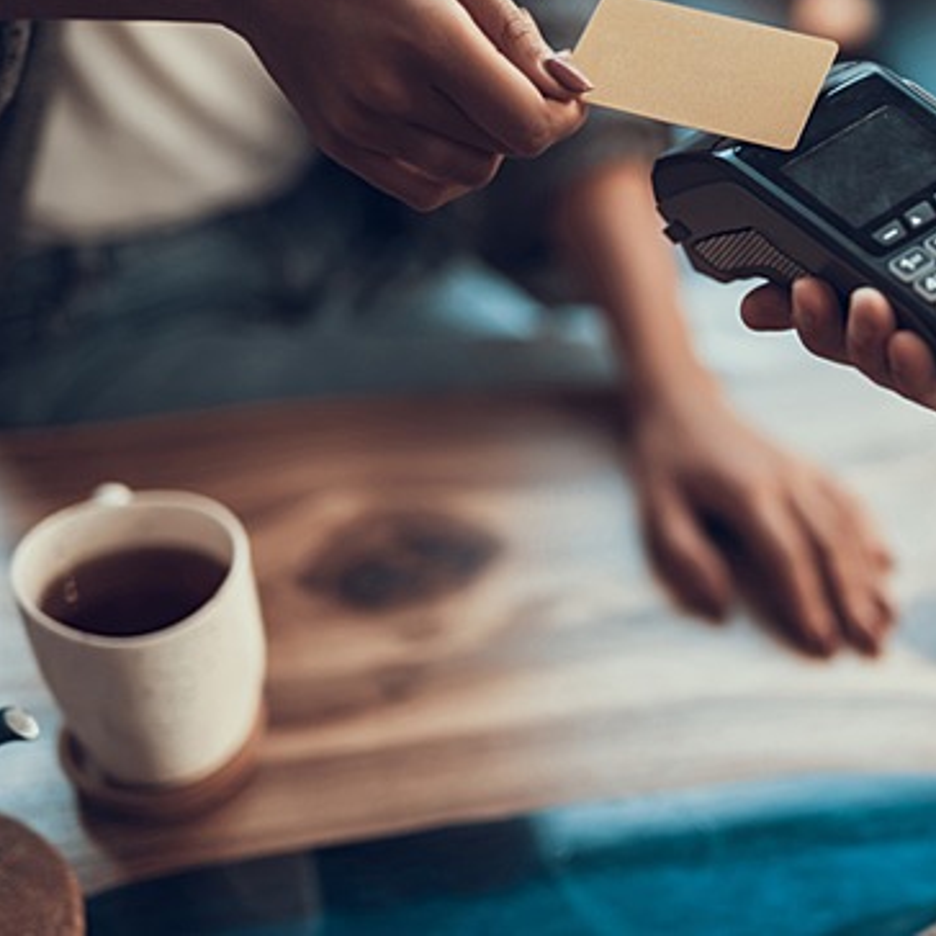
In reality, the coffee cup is 8 centimeters wide.
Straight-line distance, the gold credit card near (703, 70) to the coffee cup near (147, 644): 27 centimeters.
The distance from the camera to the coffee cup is 89 centimeters.
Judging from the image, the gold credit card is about 8 centimeters long.
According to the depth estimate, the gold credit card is 89 centimeters from the camera.
